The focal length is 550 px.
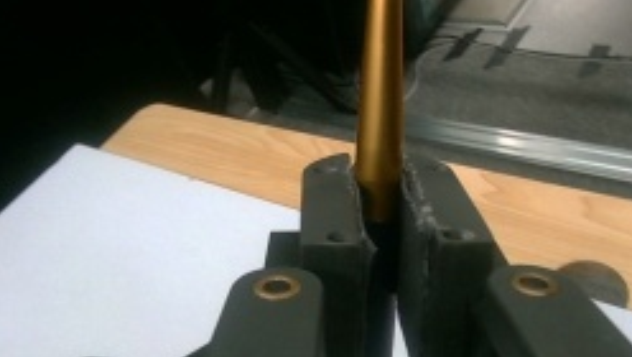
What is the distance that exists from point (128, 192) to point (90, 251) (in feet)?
0.23

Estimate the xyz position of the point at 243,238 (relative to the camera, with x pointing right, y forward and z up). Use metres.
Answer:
(-0.059, 0.452, -0.049)

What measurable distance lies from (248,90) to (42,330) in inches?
52.49

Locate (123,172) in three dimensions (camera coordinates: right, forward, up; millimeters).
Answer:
(-197, 575, 6)

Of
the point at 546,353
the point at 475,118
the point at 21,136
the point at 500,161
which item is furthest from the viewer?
the point at 475,118

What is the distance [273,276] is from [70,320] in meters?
0.43

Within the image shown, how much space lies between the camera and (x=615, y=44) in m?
1.55

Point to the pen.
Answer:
(378,77)

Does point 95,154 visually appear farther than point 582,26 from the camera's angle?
No

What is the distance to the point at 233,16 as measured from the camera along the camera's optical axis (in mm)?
1523

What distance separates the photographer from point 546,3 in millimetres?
1790

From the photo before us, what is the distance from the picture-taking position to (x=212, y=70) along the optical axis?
155.2cm

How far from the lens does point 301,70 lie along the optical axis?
1.61m

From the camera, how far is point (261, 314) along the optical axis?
70mm

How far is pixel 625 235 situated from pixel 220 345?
1.261ft

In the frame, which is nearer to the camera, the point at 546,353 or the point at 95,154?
the point at 546,353

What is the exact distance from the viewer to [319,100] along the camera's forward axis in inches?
68.29

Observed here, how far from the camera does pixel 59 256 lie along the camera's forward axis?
51.0 cm
